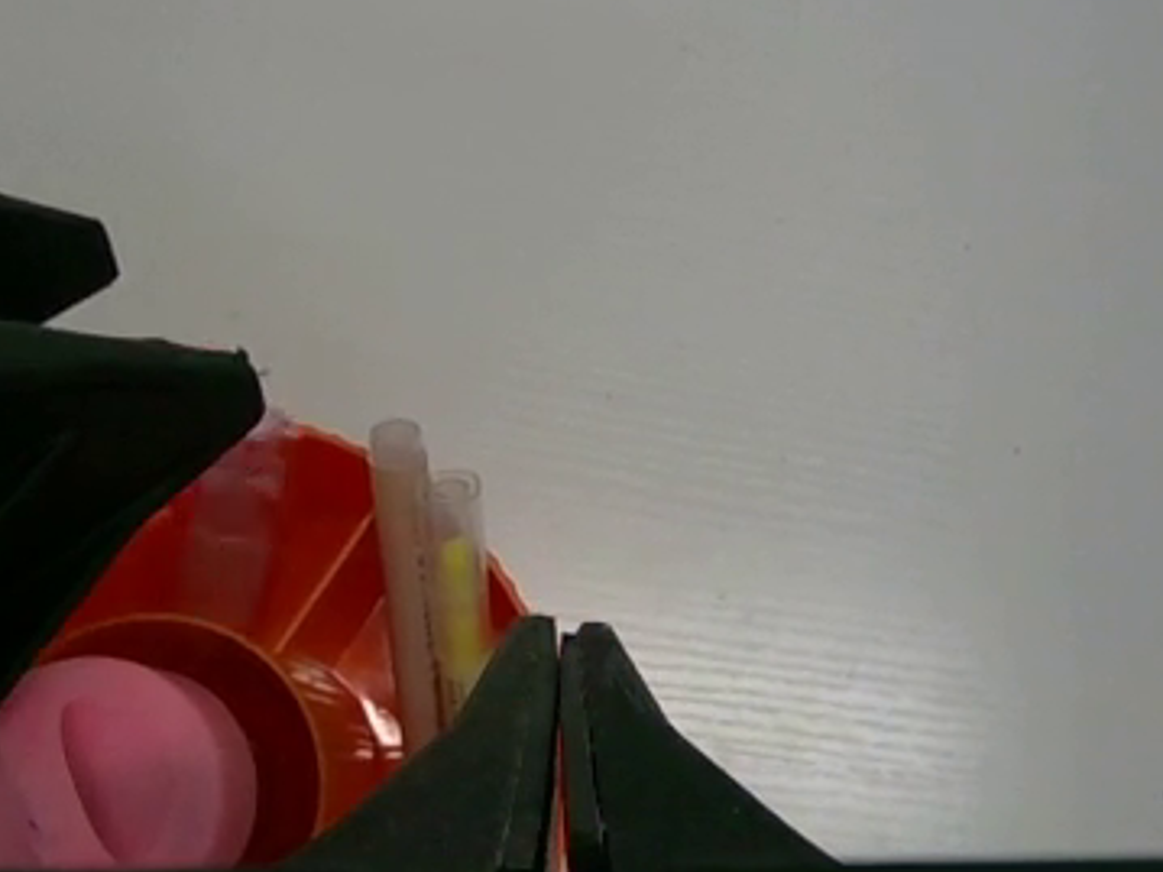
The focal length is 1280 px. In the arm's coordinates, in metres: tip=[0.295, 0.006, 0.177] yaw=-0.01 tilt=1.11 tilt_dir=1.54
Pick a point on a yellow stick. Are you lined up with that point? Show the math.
Yellow stick: at (455, 611)
Going straight down, the gripper lands at: (540, 724)
Gap right in the image ≈ -0.018 m
Gap up in the image ≈ 0.018 m
Image right, in the arm's axes = (cos(yaw), sin(yaw)) = (cos(-0.01), sin(-0.01)) = (1.000, -0.010)
Image up, in the arm's axes = (-sin(yaw), cos(yaw)) = (0.010, 1.000)
Move = gap right · image right + gap up · image up = -0.018 · (1.000, -0.010) + 0.018 · (0.010, 1.000) = (-0.018, 0.018) m
Goal = tip + move = (0.295, 0.006) + (-0.018, 0.018) = (0.277, 0.024) m
Length of the move = √((-0.018)² + 0.018²) = 0.025 m
Lined up (within 0.02 m)? 0.025 ≥ 0.02, so no
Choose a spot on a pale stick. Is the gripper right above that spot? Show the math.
Pale stick: at (400, 552)
Going straight down, the gripper lands at: (540, 724)
Gap right in the image ≈ -0.028 m
Gap up in the image ≈ 0.030 m
Image right, in the arm's axes = (cos(yaw), sin(yaw)) = (cos(-0.01), sin(-0.01)) = (1.000, -0.010)
Image up, in the arm's axes = (-sin(yaw), cos(yaw)) = (0.010, 1.000)
Move = gap right · image right + gap up · image up = -0.028 · (1.000, -0.010) + 0.030 · (0.010, 1.000) = (-0.028, 0.030) m
Goal = tip + move = (0.295, 0.006) + (-0.028, 0.030) = (0.267, 0.036) m
Length of the move = √((-0.028)² + 0.030²) = 0.041 m
Lined up (within 0.02 m)? 0.041 ≥ 0.02, so no
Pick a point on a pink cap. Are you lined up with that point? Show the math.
Pink cap: at (105, 766)
Going straight down, the gripper lands at: (540, 724)
Gap right in the image ≈ -0.063 m
Gap up in the image ≈ -0.013 m
Image right, in the arm's axes = (cos(yaw), sin(yaw)) = (cos(-0.01), sin(-0.01)) = (1.000, -0.010)
Image up, in the arm's axes = (-sin(yaw), cos(yaw)) = (0.010, 1.000)
Move = gap right · image right + gap up · image up = -0.063 · (1.000, -0.010) + (-0.013) · (0.010, 1.000) = (-0.063, -0.012) m
Goal = tip + move = (0.295, 0.006) + (-0.063, -0.012) = (0.232, -0.006) m
Length of the move = √((-0.063)² + (-0.012)²) = 0.064 m
Lined up (within 0.02 m)? 0.064 ≥ 0.02, so no
